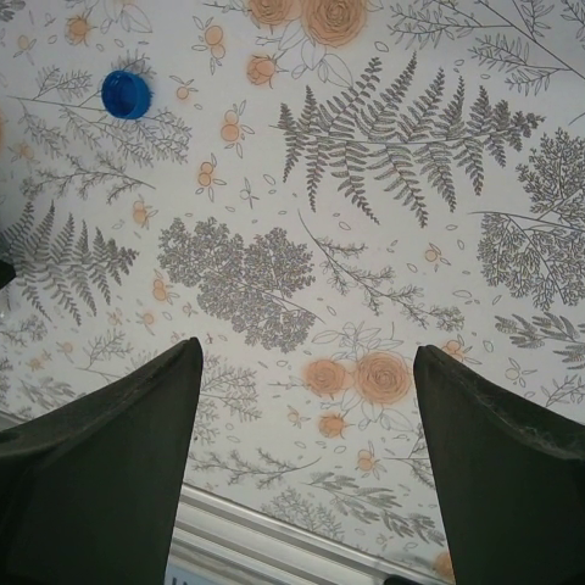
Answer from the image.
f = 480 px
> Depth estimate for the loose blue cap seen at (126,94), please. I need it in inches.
I'd say 13.0 in.
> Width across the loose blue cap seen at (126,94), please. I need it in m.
Somewhere near 0.034 m.
